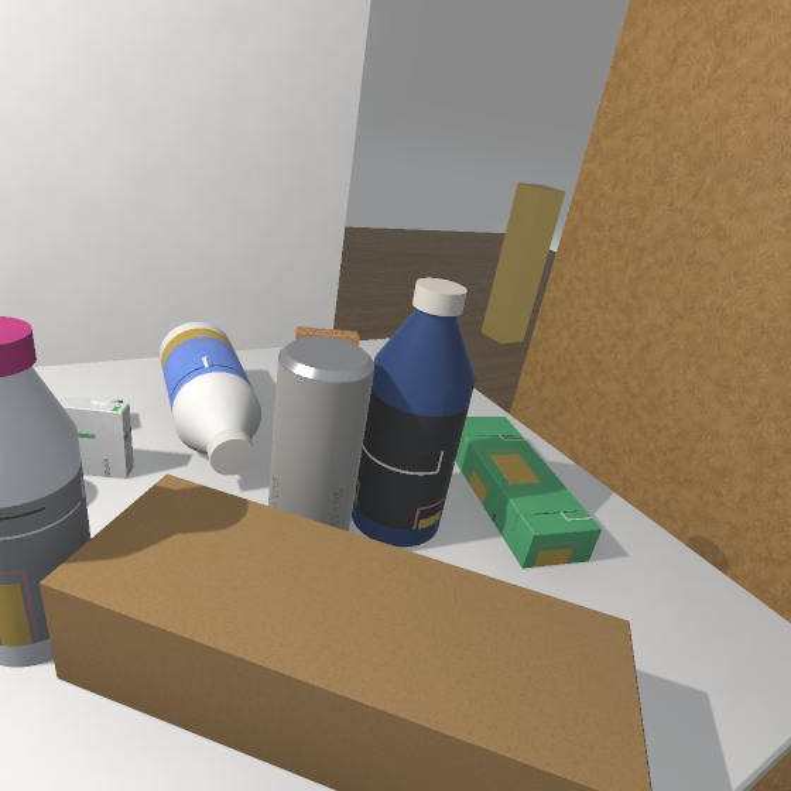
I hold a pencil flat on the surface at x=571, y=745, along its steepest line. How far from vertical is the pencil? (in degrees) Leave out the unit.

90

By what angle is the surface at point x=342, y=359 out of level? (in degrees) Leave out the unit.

0

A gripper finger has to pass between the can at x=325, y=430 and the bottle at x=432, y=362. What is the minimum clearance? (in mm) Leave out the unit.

9

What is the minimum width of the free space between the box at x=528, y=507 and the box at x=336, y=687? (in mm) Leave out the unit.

85

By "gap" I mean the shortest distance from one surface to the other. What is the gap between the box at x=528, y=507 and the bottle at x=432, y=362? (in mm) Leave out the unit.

39

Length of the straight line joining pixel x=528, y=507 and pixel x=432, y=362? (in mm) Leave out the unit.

136

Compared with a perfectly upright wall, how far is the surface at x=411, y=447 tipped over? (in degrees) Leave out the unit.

0

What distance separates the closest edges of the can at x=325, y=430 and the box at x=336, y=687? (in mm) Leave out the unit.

25

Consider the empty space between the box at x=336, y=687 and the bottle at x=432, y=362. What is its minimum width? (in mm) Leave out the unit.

67

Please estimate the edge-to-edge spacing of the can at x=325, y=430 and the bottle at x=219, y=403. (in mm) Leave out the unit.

34

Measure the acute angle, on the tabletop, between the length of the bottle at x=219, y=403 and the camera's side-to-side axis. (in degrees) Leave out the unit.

65

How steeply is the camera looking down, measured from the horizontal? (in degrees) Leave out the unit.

27

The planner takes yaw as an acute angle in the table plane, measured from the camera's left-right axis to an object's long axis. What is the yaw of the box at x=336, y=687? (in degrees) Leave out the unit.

15

